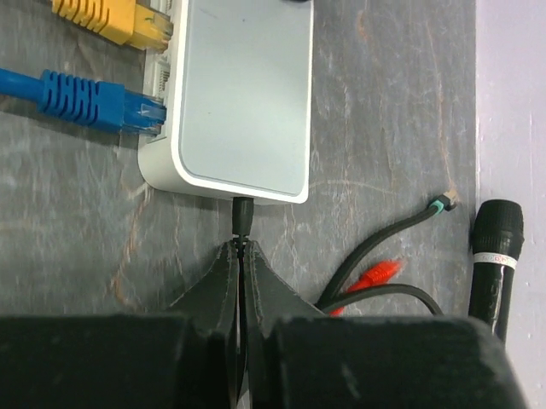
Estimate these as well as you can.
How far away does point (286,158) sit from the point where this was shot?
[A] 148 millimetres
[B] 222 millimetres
[A] 148 millimetres
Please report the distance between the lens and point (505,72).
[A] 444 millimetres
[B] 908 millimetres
[A] 444 millimetres
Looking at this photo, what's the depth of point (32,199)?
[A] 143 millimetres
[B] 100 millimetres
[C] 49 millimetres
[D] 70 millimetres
[B] 100 millimetres
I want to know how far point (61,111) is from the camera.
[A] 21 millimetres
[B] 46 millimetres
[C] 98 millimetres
[C] 98 millimetres
